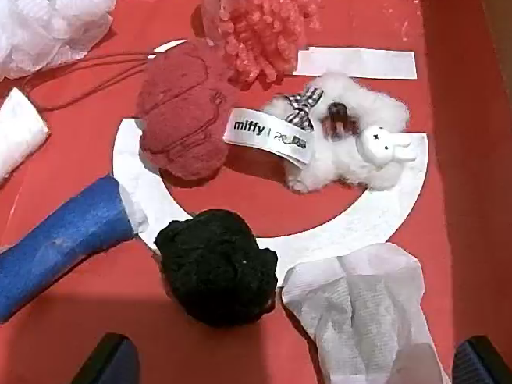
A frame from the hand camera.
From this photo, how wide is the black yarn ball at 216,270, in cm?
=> Close to 3.6 cm.
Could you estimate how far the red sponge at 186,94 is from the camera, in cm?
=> Around 17.7 cm.
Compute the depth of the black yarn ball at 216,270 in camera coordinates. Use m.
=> About 0.145 m from the camera.
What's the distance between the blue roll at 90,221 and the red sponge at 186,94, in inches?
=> Around 2.3 in.
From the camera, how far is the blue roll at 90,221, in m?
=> Around 0.167 m.
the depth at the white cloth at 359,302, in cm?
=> About 14.8 cm from the camera.
